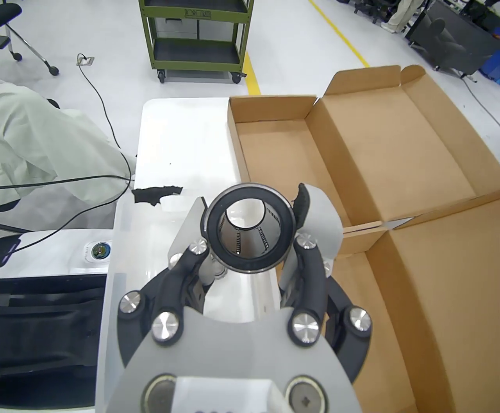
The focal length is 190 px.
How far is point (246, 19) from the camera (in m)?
1.08
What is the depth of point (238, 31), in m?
1.33
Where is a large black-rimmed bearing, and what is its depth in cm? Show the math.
Pixel: (249, 257)
Endpoints: (234, 186), (267, 269)
Size in the image = √((267 − 234)² + (269 − 186)²) = 89 px
True size ≈ 5.1 cm
Depth = focal length × true size ÷ size in the image = 190 × 5.1 ÷ 89 = 10.9 cm
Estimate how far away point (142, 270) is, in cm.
29.5
